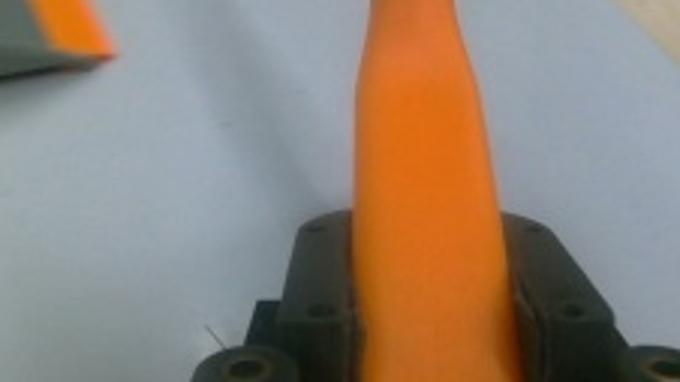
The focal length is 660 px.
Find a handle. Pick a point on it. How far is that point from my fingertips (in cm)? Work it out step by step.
Where the fingertips would meet: pixel (414, 277), depth: about 11.2 cm
Handle: pixel (434, 320), depth: about 8.3 cm
Ahead = object depth - fingertip depth = 8.3 - 11.2 = -2.9 cm
Right of the fingertips: about 0.0 cm
Down from the fingertips: about 0.3 cm
Total distance = sqrt(ahead^2 + right^2 + down^2) = sqrt((-2.9)^2 + 0.0^2 + 0.3^2) = 2.9 cm
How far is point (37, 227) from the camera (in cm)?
15.7
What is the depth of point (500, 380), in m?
0.079
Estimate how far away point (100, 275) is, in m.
0.153
